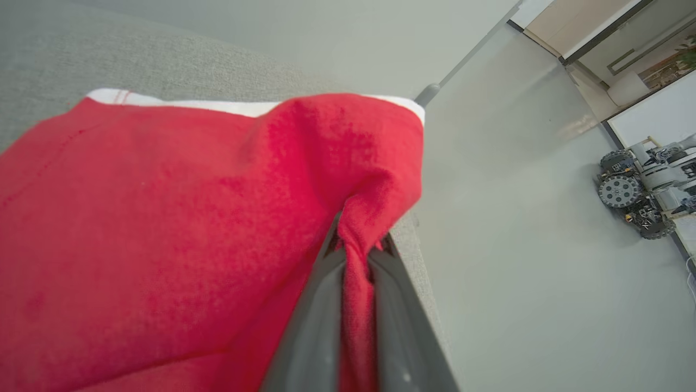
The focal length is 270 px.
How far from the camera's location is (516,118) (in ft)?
5.715

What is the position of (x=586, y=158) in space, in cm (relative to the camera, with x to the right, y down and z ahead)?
(189.0, -28.5, 206.8)

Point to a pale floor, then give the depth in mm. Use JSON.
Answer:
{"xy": [517, 245], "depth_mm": 1077}

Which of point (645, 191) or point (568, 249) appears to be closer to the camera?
point (568, 249)

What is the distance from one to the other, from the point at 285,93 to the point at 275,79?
0.019 metres

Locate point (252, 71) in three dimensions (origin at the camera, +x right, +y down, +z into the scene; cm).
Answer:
(-8.9, -11.3, 24.7)

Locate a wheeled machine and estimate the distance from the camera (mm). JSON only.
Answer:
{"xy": [639, 190], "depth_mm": 1686}

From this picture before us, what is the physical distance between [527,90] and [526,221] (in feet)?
4.733

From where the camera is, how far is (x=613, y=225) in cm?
174.1

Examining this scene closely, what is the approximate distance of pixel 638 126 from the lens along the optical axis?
98.73 inches

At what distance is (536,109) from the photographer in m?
2.011

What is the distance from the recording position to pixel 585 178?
186.3cm

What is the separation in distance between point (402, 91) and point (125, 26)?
2.021ft

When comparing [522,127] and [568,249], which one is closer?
[568,249]

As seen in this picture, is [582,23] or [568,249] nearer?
[568,249]

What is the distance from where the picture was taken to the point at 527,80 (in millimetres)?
2217

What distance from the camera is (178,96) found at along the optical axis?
0.192m

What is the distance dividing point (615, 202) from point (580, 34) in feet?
7.381

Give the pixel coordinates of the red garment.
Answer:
(163, 234)

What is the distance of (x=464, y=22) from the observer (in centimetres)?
56.1
